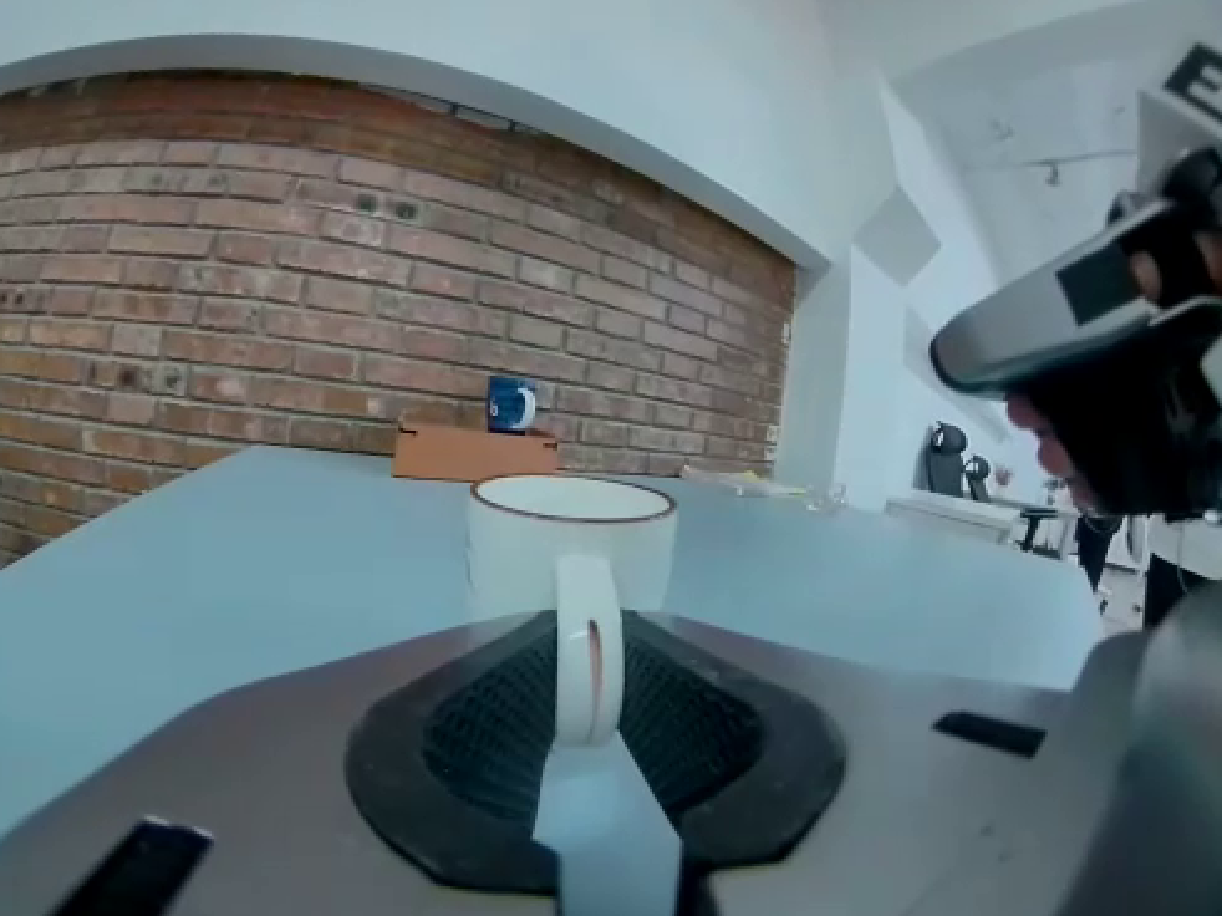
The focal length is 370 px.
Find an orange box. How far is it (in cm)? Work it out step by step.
Pixel: (446, 454)
Edge pixels: (397, 449), (556, 460)
Size in the image = sqrt((556 - 397)^2 + (460 - 449)^2) = 159 px
Actual size ≈ 23.2 cm
Depth = focal length * actual size / size in the image = 370 * 23.2 / 159 = 54.0 cm
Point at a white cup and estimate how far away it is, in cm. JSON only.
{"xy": [578, 546], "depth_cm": 11.2}
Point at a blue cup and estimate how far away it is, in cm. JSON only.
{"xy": [511, 399], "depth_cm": 55.0}
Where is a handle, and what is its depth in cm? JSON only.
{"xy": [588, 698], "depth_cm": 9.1}
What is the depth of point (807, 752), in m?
0.043
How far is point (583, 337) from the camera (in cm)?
74.5
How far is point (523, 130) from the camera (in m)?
0.637
